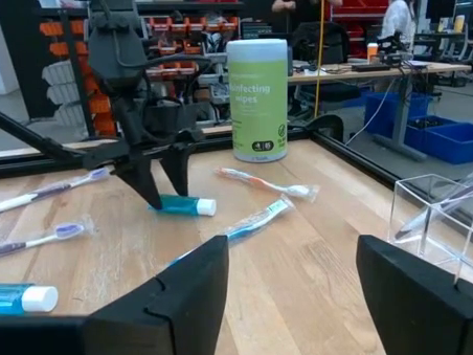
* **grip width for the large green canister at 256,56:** 3.9 inches
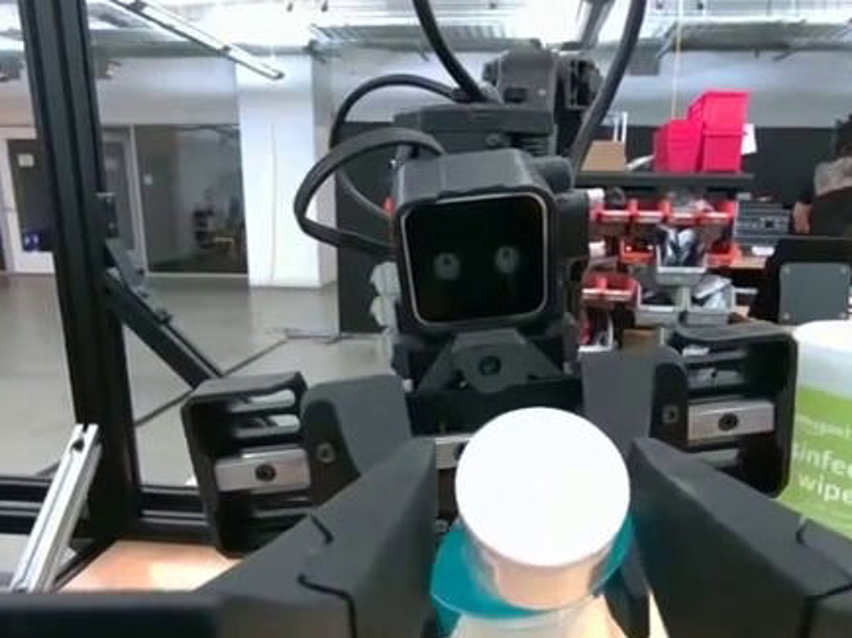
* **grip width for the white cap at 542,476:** 0.9 inches
